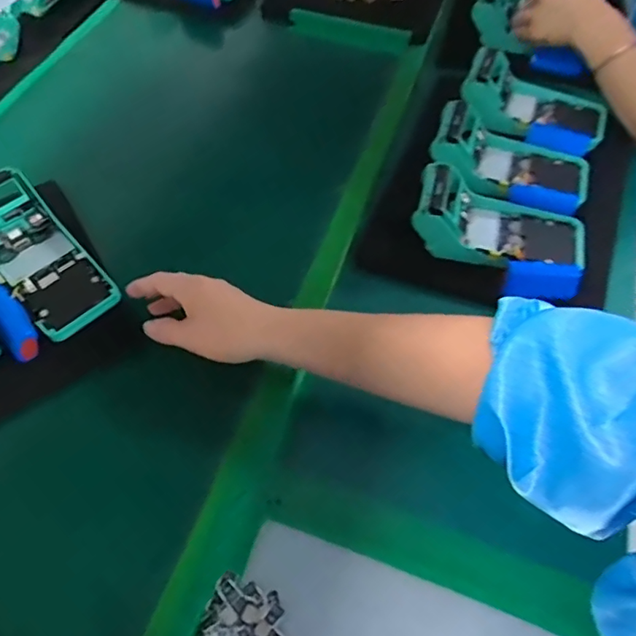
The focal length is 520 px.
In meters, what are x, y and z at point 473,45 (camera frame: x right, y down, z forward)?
(0.219, -0.382, 0.725)

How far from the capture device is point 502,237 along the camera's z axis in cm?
53.9

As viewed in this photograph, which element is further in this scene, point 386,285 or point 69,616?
point 386,285

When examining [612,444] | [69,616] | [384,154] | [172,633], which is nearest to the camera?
[612,444]

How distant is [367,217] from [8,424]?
0.386 m

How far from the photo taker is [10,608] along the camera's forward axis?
0.397 metres

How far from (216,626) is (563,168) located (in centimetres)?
59.0

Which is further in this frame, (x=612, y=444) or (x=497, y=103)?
(x=497, y=103)

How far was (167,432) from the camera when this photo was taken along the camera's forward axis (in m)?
0.473

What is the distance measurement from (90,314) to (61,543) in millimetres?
194

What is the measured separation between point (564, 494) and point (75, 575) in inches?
15.08

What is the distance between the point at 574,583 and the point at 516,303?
211mm

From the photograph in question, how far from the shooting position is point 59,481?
44.8cm

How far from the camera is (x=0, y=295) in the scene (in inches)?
17.96

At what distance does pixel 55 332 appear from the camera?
17.83 inches

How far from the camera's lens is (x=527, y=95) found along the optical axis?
0.671 m

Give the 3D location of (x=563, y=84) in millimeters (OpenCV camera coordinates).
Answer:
(341, -324, 716)

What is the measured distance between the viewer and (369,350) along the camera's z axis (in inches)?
15.46

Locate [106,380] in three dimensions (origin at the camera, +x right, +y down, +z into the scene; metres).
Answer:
(-0.195, 0.057, 0.476)

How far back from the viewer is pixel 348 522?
40.2cm

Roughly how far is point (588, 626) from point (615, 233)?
1.315 ft

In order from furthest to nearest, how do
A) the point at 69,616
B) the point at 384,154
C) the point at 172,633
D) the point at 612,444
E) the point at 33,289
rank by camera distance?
the point at 384,154 > the point at 33,289 > the point at 69,616 > the point at 172,633 > the point at 612,444

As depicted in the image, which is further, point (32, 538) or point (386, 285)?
point (386, 285)
